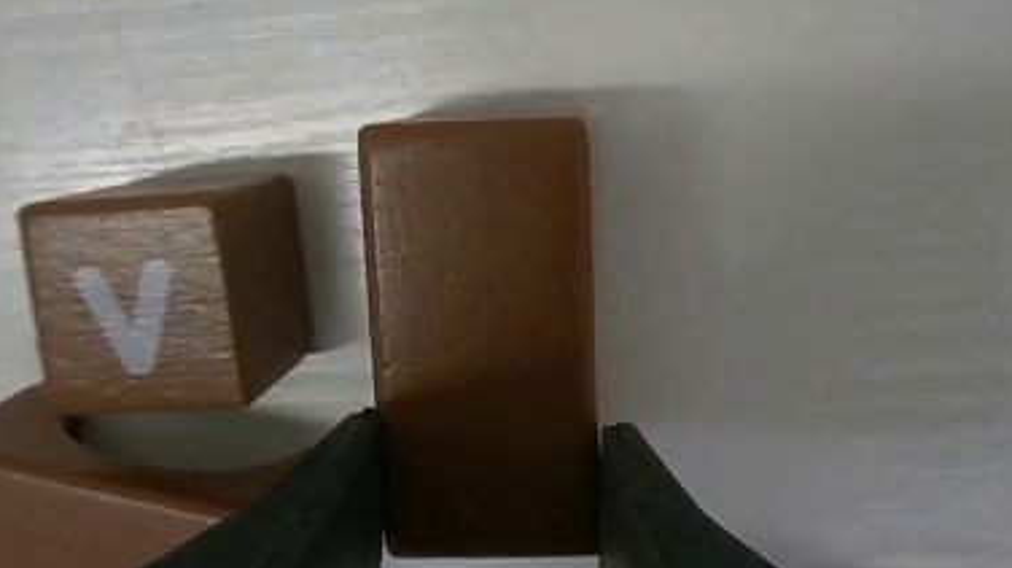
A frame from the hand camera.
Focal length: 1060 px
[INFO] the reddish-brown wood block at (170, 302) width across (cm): 4
